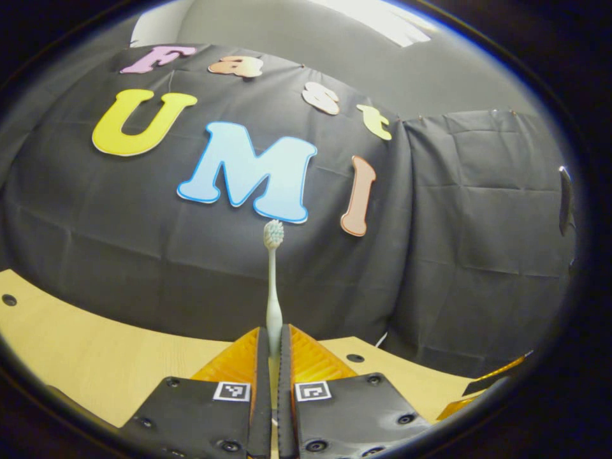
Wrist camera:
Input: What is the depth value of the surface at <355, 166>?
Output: 830 mm.
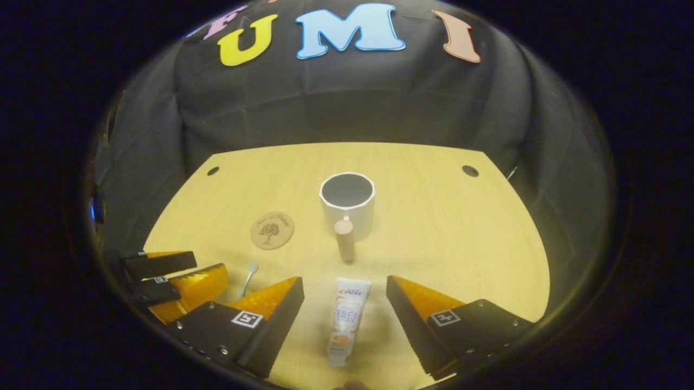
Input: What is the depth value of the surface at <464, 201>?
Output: 323 mm.
